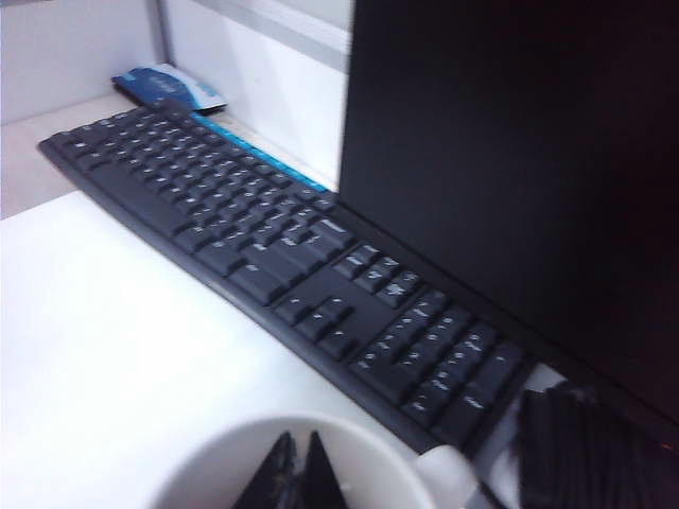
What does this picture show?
A computer keyboard lies on a desk beside a large dark panel, with a round white object with dark gripper tips in it at the bottom edge and a small packet near the far end.
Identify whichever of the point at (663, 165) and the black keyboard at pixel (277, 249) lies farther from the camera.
the black keyboard at pixel (277, 249)
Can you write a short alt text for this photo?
A slightly blurry, tilted view of a desk with a keyboard and a dark upright panel.
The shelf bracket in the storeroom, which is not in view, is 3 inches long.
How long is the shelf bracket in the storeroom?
3 inches
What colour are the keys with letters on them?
They are black.
